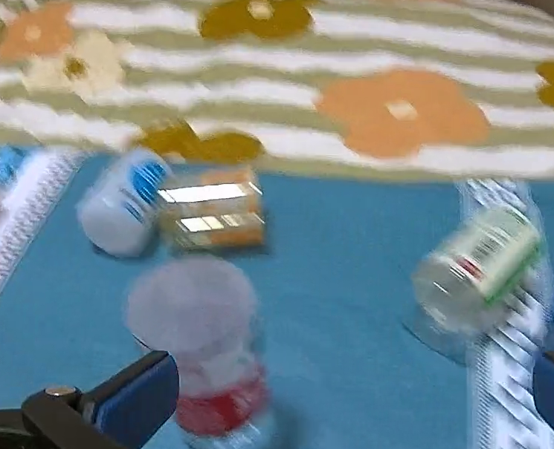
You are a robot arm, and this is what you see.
- Need depth of point column 60, row 440 from the camera. Use a full sentence.
- The distance between the lens and point column 60, row 440 is 7.6 cm.
- Depth order question: does point column 462, row 5 come after point column 137, row 352 going away from the camera? (Y/N)
- Y
- Let me know the depth of point column 488, row 365. Use a full sentence.
- In camera coordinates, point column 488, row 365 has a depth of 36.4 cm.
- is point column 449, row 428 more distant from the lens than point column 381, row 129
(Y/N)
- N
- Estimate, in the real 3D scene, the distance from point column 85, row 61 to point column 449, row 428. Use a full sentence.
- The distance from point column 85, row 61 to point column 449, row 428 is 107.7 cm.
